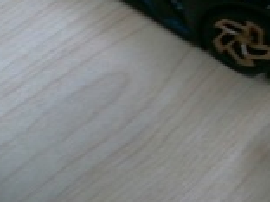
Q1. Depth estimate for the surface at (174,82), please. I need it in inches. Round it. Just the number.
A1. 5

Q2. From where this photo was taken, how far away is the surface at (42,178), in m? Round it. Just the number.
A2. 0.10

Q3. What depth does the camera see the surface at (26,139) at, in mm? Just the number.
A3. 102

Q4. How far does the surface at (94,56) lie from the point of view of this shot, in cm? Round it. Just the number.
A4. 12

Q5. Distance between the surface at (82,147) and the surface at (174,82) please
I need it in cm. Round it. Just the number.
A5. 3

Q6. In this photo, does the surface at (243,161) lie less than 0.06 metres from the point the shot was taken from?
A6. no

